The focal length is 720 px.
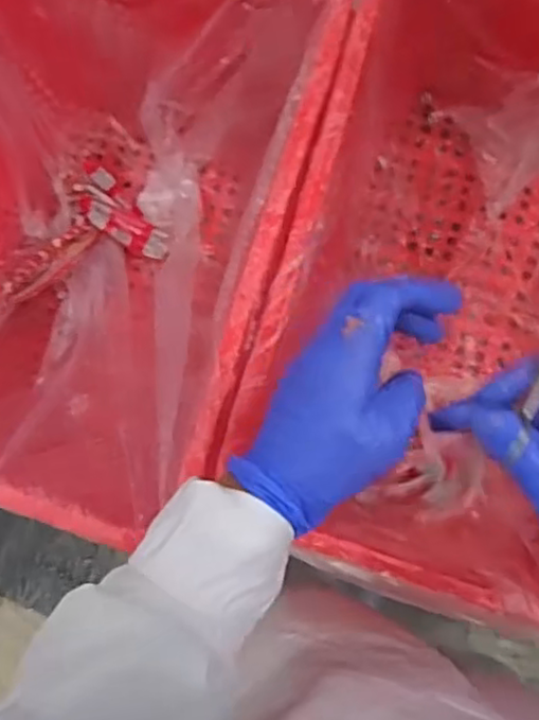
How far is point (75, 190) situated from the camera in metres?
0.824

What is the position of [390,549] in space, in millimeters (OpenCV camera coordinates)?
(97, 155, 582)

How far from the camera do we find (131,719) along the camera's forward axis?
1.018ft

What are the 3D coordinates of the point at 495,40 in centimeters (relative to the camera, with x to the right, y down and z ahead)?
(20.3, -28.6, 69.4)

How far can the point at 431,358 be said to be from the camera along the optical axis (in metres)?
0.784

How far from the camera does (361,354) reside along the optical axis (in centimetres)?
36.8

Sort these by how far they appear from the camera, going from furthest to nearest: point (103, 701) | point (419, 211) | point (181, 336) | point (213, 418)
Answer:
point (419, 211) > point (181, 336) > point (213, 418) > point (103, 701)

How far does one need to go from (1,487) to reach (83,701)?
298 millimetres

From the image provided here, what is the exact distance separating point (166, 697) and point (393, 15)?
2.028ft

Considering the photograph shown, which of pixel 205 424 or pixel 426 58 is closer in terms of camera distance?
pixel 205 424

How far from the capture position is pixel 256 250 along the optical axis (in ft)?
1.928

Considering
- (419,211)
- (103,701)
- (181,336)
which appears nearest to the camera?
(103,701)

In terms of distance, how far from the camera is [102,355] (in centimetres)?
73.3

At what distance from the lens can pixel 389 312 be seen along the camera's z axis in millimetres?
367

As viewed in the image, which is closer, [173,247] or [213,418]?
[213,418]

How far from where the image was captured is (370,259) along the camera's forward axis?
80.1 cm

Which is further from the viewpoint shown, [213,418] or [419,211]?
[419,211]

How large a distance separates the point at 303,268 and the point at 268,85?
0.253 m

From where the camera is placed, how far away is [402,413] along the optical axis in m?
0.358

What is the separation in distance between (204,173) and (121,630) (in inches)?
24.26

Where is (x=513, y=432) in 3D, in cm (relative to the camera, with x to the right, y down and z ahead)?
(11.4, 3.5, 34.6)

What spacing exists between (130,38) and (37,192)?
188 mm

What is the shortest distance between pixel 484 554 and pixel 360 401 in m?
0.383
